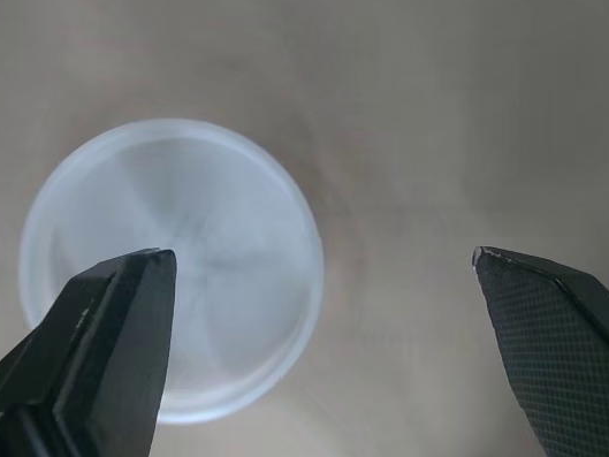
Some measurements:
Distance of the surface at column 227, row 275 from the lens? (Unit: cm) 10.9 centimeters.
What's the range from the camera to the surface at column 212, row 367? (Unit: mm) 109 millimeters.
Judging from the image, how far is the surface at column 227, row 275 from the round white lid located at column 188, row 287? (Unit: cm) 1.0 centimeters.
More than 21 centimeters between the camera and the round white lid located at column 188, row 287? No.
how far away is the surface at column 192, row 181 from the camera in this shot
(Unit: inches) 4.2 inches.
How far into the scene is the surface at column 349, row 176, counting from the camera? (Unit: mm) 108 millimeters.
